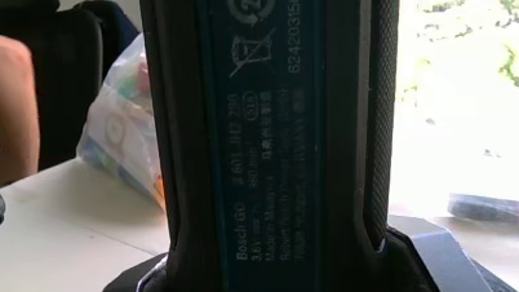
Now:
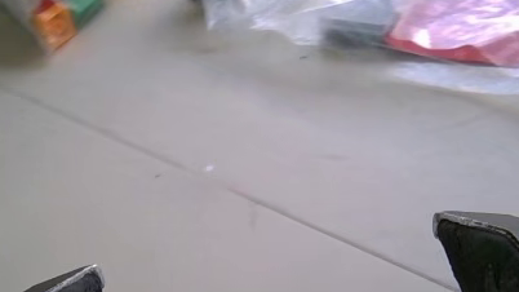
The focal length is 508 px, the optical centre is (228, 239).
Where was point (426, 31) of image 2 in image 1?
out of view
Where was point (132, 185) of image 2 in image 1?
out of view
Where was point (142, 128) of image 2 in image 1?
hidden
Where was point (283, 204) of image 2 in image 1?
out of view
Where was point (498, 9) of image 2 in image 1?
out of view
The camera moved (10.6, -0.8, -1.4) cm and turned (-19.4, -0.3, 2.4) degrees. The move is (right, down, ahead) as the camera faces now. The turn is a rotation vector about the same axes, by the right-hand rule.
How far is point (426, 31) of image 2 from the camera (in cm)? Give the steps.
Match in image 1: out of view, so can't triangulate
Estimated depth ≈ 33.8 cm
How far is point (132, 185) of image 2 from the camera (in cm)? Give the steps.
Match in image 1: out of view, so can't triangulate
Estimated depth ≈ 34.4 cm
